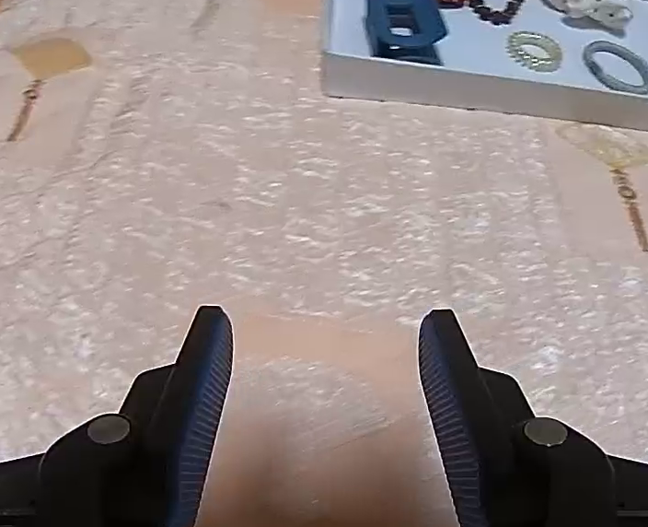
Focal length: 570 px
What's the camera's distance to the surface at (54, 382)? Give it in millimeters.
225 mm

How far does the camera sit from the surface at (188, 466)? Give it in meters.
0.081 m

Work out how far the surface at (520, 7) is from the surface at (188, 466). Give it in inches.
17.5 in

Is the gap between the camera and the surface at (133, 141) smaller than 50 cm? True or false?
True

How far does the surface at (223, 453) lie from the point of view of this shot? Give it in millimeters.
216 mm

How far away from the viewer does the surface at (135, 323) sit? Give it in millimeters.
246 mm

